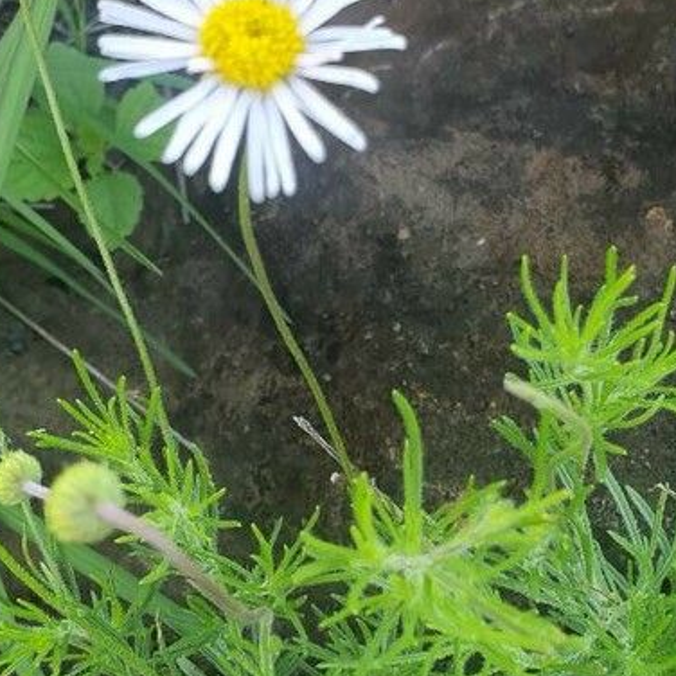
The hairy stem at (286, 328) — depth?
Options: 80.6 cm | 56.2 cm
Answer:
56.2 cm
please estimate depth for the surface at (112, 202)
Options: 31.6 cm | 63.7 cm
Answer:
63.7 cm
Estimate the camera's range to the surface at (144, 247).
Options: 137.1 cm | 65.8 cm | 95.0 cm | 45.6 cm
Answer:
65.8 cm
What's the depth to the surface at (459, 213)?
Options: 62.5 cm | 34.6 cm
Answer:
62.5 cm
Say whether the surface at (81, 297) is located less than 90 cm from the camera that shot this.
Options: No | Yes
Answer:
Yes
